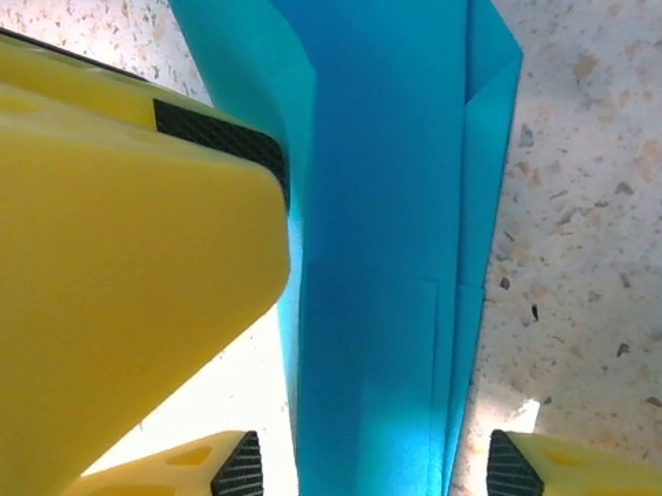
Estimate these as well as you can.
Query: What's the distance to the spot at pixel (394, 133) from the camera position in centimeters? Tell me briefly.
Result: The camera is 10.1 cm from the spot at pixel (394, 133).
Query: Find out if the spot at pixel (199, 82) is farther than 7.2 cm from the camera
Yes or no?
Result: yes
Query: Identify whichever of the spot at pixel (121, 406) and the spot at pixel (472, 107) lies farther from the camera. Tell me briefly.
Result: The spot at pixel (472, 107), it's more distant.
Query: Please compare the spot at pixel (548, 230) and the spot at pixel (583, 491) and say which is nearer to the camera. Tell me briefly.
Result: The spot at pixel (583, 491), by the look of it.
